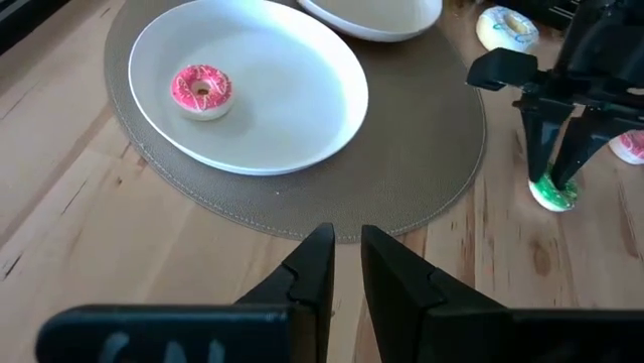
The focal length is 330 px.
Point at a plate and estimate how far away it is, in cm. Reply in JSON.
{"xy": [289, 64], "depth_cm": 32.5}
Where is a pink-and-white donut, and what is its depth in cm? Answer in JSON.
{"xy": [202, 85], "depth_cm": 26.7}
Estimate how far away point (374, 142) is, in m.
0.310
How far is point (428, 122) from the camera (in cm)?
34.1
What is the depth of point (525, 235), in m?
0.303
